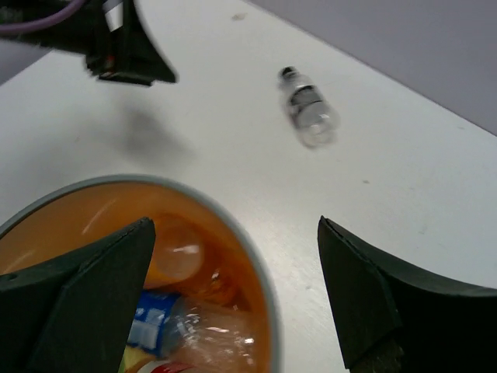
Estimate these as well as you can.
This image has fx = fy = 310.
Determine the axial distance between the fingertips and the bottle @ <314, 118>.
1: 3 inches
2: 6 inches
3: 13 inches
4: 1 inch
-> 3
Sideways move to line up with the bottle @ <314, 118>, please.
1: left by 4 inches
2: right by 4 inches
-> 2
